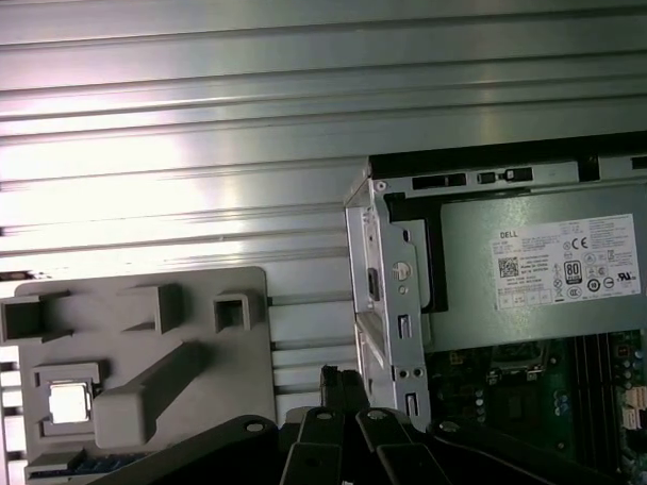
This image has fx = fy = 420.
farther from lens, the grey fixture tray located at (231, 356) or point (386, 373): The grey fixture tray located at (231, 356).
range to the cpu located at (70, 404): 348 mm.
point (457, 371) depth value: 357 mm.
depth to point (274, 122): 374 mm.
